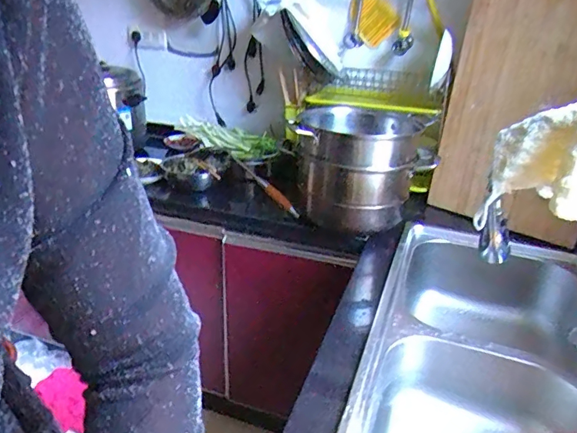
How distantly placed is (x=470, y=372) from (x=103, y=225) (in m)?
0.740

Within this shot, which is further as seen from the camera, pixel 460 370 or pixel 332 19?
pixel 332 19

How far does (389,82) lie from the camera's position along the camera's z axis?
45.52 inches

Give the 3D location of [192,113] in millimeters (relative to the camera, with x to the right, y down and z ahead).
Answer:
(-294, -315, 1412)

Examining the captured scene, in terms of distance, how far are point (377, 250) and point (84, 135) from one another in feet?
2.778

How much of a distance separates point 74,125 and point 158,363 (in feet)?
0.520

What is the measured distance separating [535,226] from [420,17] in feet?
1.847

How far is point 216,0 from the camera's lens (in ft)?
4.333

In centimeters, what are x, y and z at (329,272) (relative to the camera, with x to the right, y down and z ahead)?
(9.6, 13.0, 107.4)

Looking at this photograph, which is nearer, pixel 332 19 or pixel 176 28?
pixel 332 19

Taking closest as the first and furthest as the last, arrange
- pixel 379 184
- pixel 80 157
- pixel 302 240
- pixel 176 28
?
pixel 80 157, pixel 379 184, pixel 302 240, pixel 176 28

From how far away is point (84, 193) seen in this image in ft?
0.755

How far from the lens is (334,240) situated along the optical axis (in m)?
1.045

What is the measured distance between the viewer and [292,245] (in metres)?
1.108

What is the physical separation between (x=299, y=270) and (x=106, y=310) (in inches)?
34.01

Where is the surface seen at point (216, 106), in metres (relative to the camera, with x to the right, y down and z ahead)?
(-0.226, -0.347, 1.459)

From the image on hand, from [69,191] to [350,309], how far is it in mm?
889

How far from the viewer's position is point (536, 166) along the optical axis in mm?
643

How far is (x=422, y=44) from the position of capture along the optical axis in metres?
1.131

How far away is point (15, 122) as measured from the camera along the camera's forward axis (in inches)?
7.23

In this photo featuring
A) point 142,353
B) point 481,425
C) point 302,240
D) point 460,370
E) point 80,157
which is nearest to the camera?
point 80,157

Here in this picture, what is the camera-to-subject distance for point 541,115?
0.627 meters

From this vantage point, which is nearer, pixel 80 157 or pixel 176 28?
pixel 80 157
